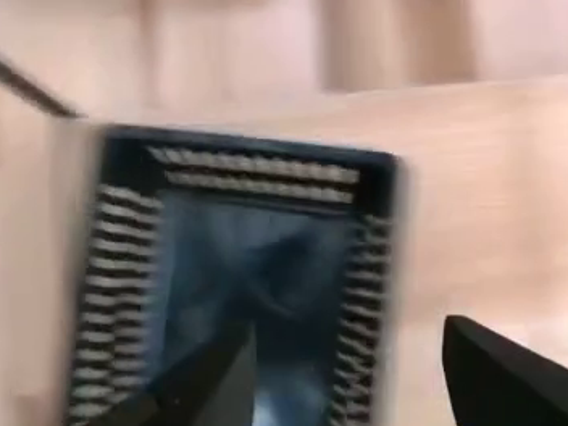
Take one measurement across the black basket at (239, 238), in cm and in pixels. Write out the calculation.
Actual size: about 13.2 cm
Edges: (77, 316), (381, 352)
Size in pixels = sqrt((381 - 77)^2 + (352 - 316)^2) = 306 px
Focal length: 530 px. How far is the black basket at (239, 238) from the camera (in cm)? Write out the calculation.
Distance = focal length * actual size / size in pixels = 530 * 13.2 / 306 = 22.9 cm
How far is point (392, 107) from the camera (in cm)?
23.9
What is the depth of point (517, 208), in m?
0.237
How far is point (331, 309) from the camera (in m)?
0.234
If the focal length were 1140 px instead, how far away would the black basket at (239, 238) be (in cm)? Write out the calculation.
Distance = focal length * actual size / size in pixels = 1140 * 13.2 / 306 = 49.2 cm
